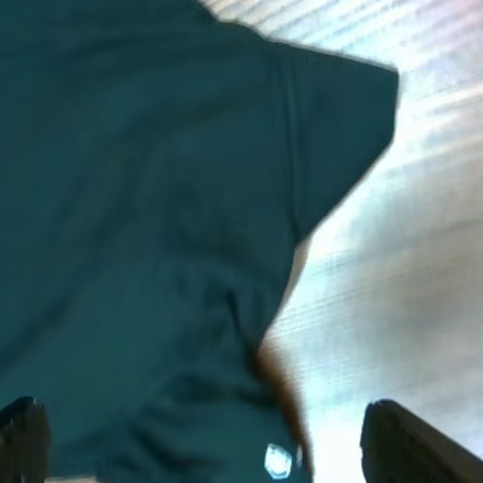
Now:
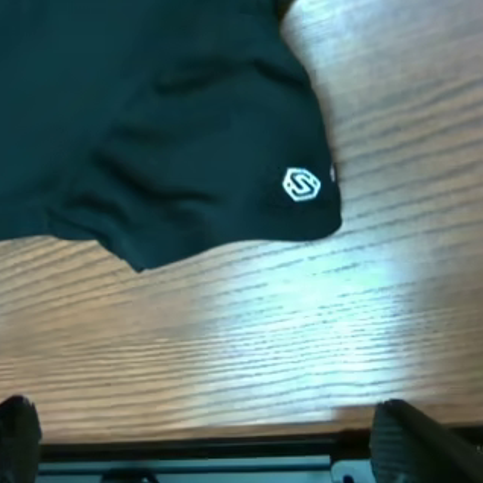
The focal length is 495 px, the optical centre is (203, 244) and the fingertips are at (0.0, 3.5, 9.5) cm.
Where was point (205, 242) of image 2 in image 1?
out of view
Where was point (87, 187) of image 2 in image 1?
[124, 449]
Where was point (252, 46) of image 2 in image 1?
[235, 381]
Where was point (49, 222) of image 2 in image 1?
[97, 473]
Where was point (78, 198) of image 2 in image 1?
[118, 458]
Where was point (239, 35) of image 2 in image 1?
[225, 372]
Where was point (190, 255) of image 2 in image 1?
out of view
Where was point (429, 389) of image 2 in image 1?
out of view
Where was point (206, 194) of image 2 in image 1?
[212, 460]
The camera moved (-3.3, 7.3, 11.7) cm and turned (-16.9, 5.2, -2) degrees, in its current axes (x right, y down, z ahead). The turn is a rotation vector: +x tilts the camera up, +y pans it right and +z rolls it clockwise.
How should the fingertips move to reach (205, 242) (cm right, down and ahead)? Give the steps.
Match in image 1: out of view, so can't triangulate
Depth by eye ≈ 27.2 cm
Right of the camera = (x − centre x) × depth / focal length = (205 − 203) × 27.2 / 495 = 0.1 cm
Down from the camera = (y − centre y) × depth / focal length = (242 − 244) × 27.2 / 495 = -0.1 cm
From the fingertips = (right, down, depth) − fingertips = (0.1, -0.1, 27.2) − (0.0, 3.5, 9.5) = (0.1, -3.6, 17.7) cm
Between the fingers? no
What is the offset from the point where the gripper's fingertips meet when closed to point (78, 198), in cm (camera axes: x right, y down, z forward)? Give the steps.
Match in image 1: (118, 458)
Lens distortion: small
Corrected for the turn = (118, 458) rotated by (16.9, -5.2, 2) degrees = (74, 299)
Parallax in y = 299 − 198 = 101 px
Pixels from centre = 299 − 244 = 55 px
Depth = (focal length × move down − pixels from centre × move ahead) / parallax = (495 × 7.3 − 55 × 11.7) / 101 = (3613.5 − 643.5) / 101 = 2970 / 101 = 29.4 cm
Right of the camera = (x − centre x) × depth / focal length = (78 − 203) × 29.4 / 495 = -7.4 cm
Down from the camera = (y − centre y) × depth / focal length = (198 − 244) × 29.4 / 495 = -2.7 cm
From the fingertips = (right, down, depth) − fingertips = (-7.4, -2.7, 29.4) − (0.0, 3.5, 9.5) = (-7.4, -6.2, 19.9) cm
Between the fingers? no
